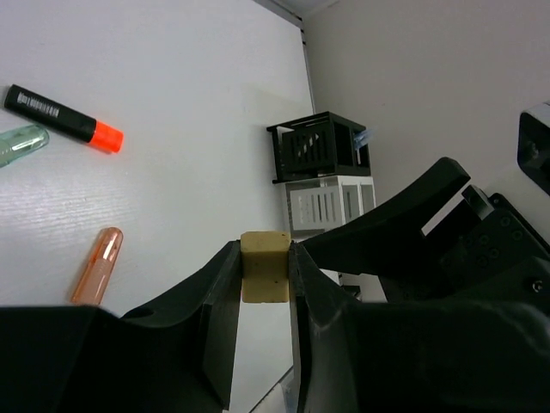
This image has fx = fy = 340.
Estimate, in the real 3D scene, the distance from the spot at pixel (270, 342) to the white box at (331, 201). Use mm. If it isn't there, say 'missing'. 267 millimetres
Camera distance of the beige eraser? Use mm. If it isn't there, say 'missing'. 143 millimetres
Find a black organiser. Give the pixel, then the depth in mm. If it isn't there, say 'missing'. (316, 146), 588 millimetres
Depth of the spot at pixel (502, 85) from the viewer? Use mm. 680 millimetres
